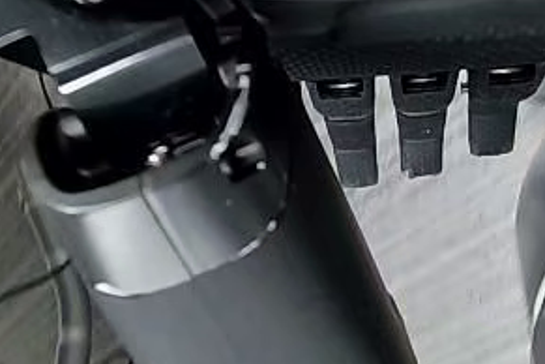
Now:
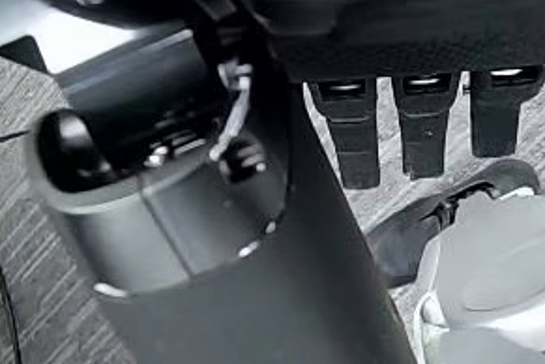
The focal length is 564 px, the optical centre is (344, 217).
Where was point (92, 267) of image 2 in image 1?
on the gripper
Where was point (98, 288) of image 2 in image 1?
on the gripper
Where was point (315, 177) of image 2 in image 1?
on the gripper
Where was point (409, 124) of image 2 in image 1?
on the gripper
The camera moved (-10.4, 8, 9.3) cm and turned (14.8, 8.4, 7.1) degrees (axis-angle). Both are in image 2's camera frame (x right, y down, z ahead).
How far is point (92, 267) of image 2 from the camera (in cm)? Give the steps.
Same point in image 1: it moves with the camera, so can't triangulate
Depth: about 6.7 cm
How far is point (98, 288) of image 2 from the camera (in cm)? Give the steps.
Same point in image 1: it moves with the camera, so can't triangulate
Depth: about 6.9 cm
